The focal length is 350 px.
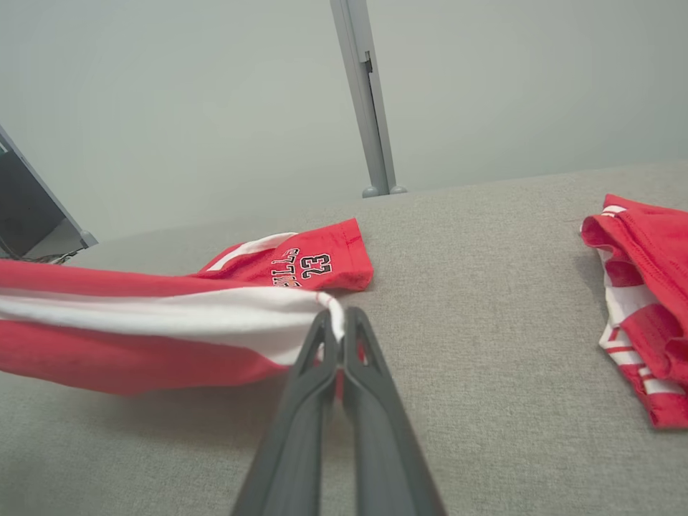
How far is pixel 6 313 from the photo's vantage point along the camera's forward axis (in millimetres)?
175

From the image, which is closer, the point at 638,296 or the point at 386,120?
the point at 638,296

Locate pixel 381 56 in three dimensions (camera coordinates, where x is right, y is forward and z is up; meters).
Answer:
(0.066, 0.658, 0.359)

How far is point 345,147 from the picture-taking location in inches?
31.12

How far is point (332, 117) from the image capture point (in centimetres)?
75.8

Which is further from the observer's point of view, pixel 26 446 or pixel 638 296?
pixel 26 446

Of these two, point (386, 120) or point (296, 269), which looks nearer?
point (296, 269)

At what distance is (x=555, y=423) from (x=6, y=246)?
2405 millimetres

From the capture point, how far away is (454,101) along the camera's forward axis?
26.54 inches

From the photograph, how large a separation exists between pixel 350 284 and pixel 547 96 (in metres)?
0.555

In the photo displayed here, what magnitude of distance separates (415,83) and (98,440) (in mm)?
700

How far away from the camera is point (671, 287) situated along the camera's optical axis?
0.206 metres

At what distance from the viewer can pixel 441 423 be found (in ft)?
0.712

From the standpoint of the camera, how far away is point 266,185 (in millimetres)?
889

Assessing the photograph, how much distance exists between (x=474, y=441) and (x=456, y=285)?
0.133 m

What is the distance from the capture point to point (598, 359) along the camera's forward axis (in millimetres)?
226

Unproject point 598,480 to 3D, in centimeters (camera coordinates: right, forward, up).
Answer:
(13.4, 17.7, -11.7)

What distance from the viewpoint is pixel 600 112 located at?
2.062 feet

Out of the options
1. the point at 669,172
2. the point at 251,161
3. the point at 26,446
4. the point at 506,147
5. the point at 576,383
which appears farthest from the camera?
the point at 251,161

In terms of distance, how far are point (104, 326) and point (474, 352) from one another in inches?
8.87

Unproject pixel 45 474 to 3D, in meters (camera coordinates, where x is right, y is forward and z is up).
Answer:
(-0.247, 0.263, -0.178)

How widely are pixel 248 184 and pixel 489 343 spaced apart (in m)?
0.775

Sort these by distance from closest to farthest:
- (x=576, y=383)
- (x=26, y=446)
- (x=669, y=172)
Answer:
(x=576, y=383), (x=26, y=446), (x=669, y=172)
